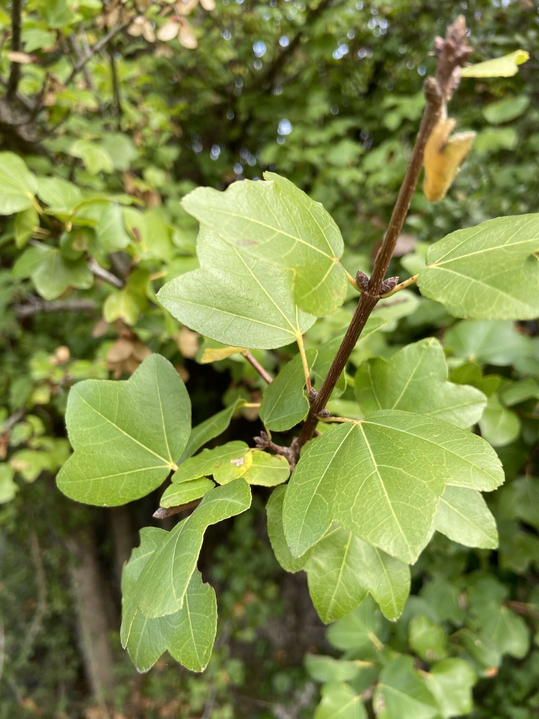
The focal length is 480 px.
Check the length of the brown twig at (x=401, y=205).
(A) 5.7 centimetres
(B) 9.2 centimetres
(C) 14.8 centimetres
B
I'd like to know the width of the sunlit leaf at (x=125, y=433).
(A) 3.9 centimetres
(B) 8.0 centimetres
A
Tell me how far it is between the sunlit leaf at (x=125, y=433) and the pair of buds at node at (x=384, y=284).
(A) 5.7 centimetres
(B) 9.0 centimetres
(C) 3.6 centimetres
B
